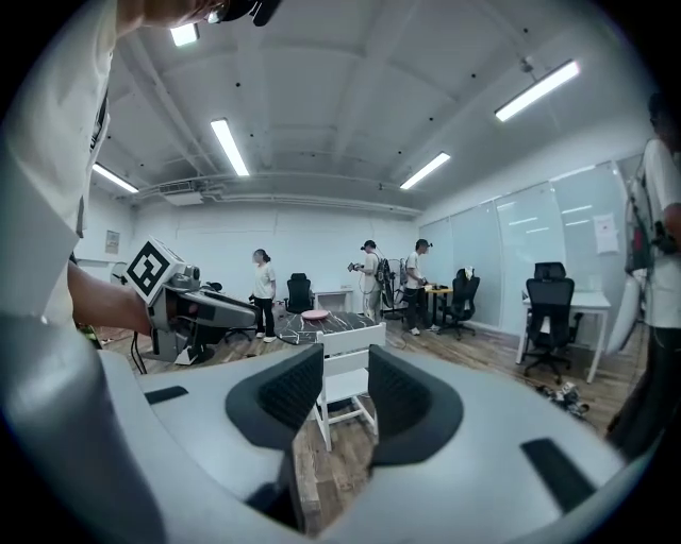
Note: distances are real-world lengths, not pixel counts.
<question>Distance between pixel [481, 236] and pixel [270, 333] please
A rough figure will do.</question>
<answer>413 centimetres</answer>
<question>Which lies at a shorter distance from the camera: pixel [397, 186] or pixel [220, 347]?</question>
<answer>Pixel [220, 347]</answer>
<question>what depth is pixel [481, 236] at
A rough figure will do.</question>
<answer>244 centimetres</answer>
